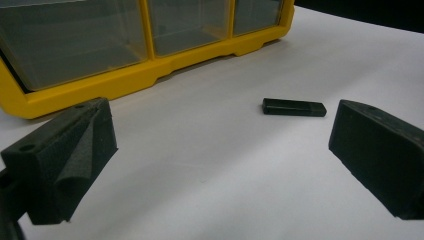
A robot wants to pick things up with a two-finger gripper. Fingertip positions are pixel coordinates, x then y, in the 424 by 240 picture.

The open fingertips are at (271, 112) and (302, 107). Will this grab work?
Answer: No

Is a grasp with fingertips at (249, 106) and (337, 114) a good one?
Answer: Yes

